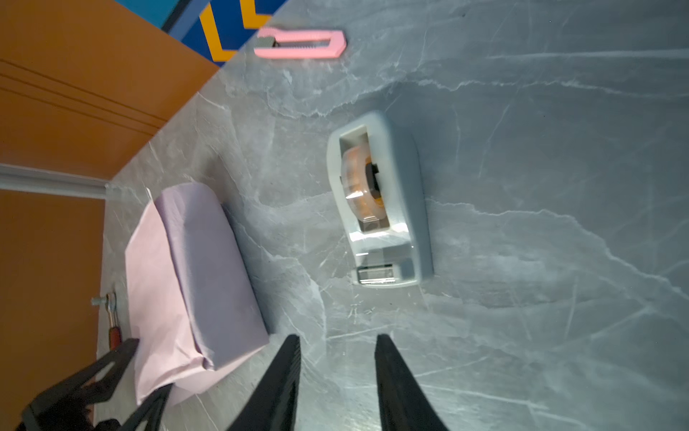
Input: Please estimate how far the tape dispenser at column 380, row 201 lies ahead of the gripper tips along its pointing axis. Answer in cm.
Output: 8.2
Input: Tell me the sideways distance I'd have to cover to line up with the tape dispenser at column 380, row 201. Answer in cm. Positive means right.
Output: 3.1
